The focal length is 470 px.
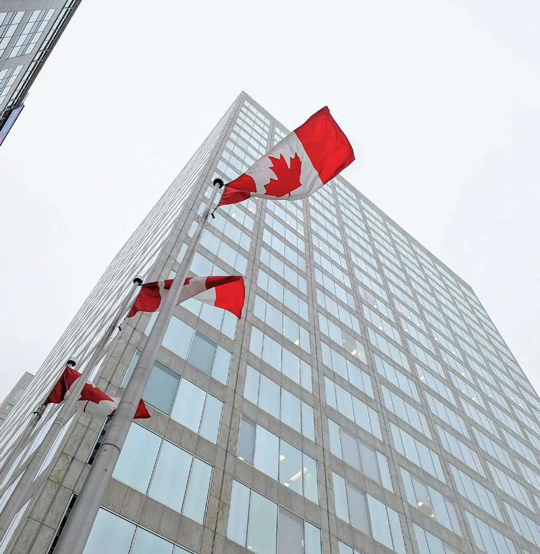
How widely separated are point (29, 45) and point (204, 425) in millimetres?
43322

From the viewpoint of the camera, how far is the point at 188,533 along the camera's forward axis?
17.0 m

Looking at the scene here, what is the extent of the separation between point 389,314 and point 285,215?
1559 centimetres

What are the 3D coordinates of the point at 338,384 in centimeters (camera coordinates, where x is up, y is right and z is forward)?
(-734, 470, 3206)

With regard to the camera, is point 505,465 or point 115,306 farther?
point 505,465

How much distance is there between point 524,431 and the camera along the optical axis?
5397 centimetres

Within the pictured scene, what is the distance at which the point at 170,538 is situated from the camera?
1634 centimetres

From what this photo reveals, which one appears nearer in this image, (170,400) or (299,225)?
(170,400)

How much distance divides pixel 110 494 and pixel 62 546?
10654 mm

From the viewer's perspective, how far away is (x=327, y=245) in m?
51.0

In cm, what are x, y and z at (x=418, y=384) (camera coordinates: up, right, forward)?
(-975, 1357, 4281)

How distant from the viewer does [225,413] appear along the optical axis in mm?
22641

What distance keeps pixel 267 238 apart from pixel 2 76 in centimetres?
2931

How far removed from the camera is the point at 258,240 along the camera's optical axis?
3828 cm

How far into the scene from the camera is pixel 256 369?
26734 millimetres

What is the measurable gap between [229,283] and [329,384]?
69.0 feet

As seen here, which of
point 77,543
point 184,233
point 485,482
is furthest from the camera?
point 485,482

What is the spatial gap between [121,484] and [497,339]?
73.6 m

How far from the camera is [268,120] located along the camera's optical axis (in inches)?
2660

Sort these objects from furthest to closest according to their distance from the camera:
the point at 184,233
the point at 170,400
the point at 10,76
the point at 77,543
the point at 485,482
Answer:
1. the point at 10,76
2. the point at 485,482
3. the point at 184,233
4. the point at 170,400
5. the point at 77,543

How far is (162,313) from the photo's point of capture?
990 cm

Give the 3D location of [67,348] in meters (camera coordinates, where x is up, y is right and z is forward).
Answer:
(-7.37, -20.93, 48.62)

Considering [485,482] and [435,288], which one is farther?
[435,288]
